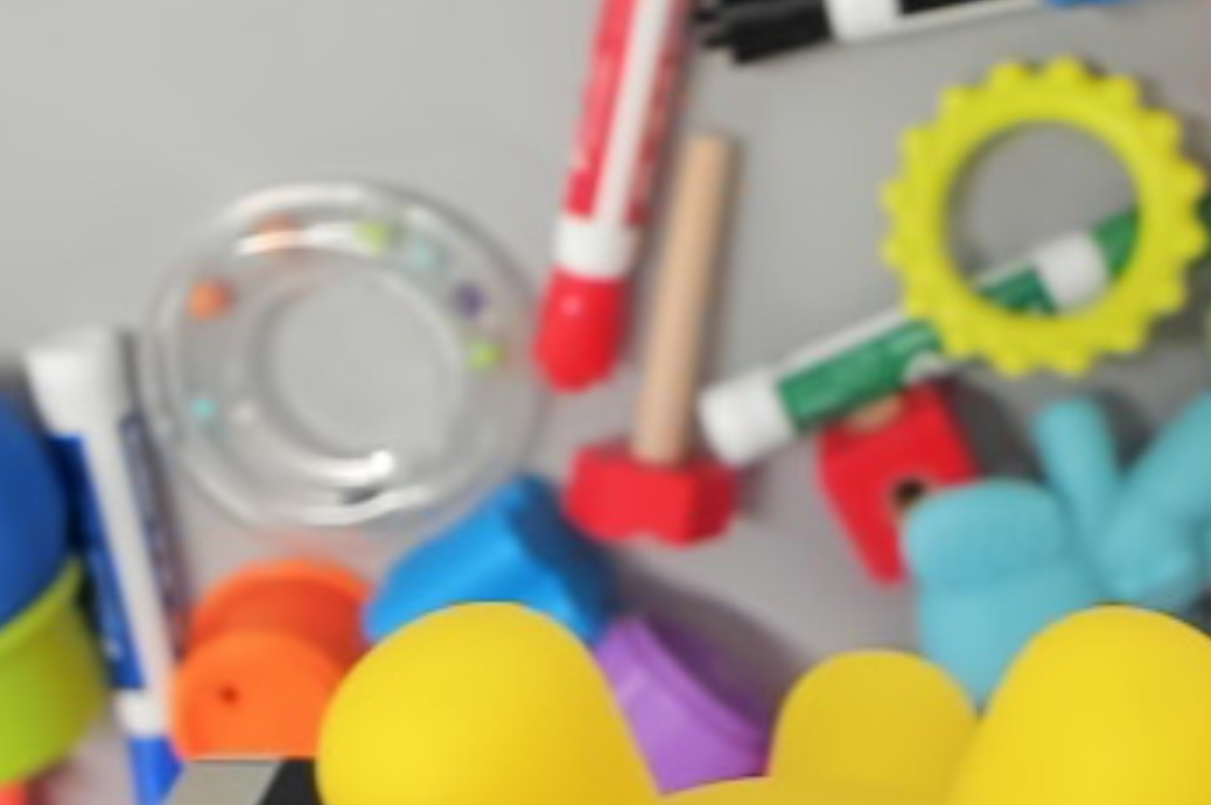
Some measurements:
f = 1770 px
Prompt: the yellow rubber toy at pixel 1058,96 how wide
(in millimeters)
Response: 65 millimeters

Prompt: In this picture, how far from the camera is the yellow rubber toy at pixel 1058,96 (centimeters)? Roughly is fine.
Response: 37 centimeters

